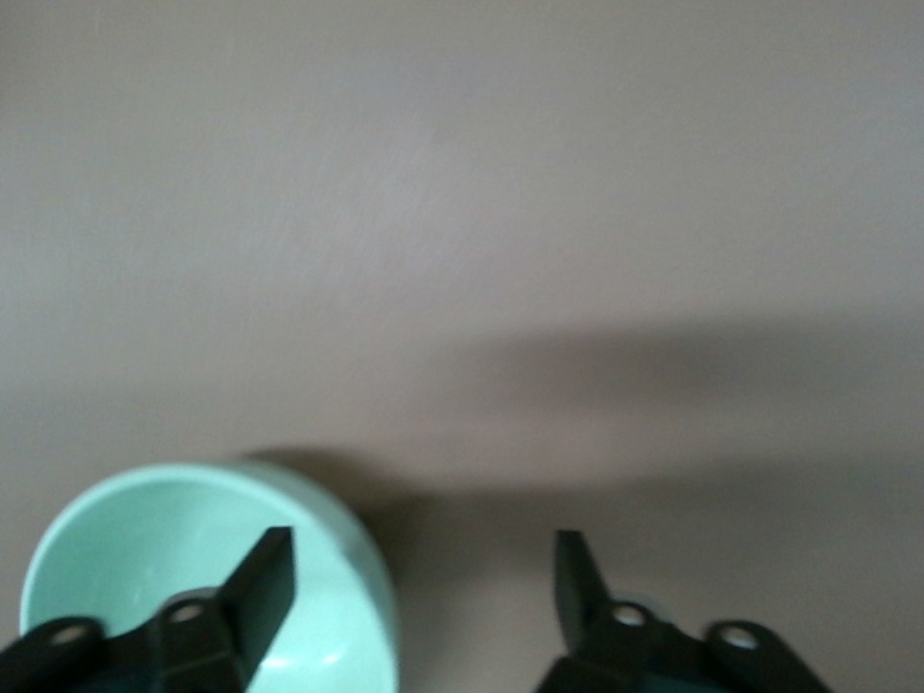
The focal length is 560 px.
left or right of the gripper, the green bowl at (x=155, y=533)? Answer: Left.
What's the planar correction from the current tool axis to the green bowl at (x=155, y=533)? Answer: Left 11.3cm, down 2.1cm.
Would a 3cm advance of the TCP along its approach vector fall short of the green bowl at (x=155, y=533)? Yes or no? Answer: Yes.
